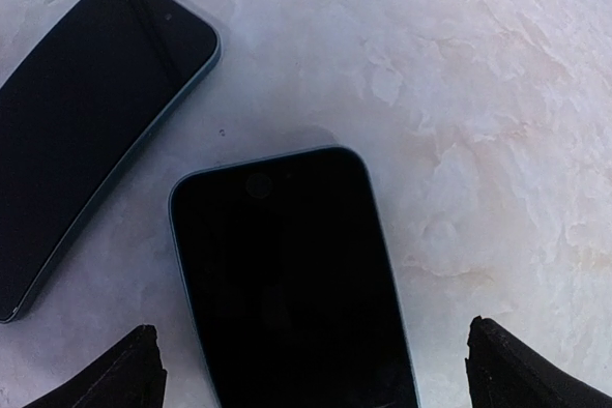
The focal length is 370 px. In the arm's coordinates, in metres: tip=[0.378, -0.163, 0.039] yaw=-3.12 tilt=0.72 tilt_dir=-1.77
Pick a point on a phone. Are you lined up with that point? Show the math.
Phone: at (289, 280)
Spot straight below the gripper: (302, 332)
Error right in the picture ≈ -0.004 m
Error up in the picture ≈ 0.019 m
Picture right, in the arm's axes = (cos(yaw), sin(yaw)) = (cos(-3.12), sin(-3.12)) = (-1.000, -0.022)
Picture up, in the arm's axes = (-sin(yaw), cos(yaw)) = (0.022, -1.000)
Move = error right · picture right + error up · picture up = -0.004 · (-1.000, -0.022) + 0.019 · (0.022, -1.000) = (0.004, -0.019) m
Goal = tip + move = (0.378, -0.163) + (0.004, -0.019) = (0.382, -0.182) m
Length of the move = √(0.004² + (-0.019)²) = 0.019 m
Lined up (within 0.02 m)? 0.019 < 0.02, so yes
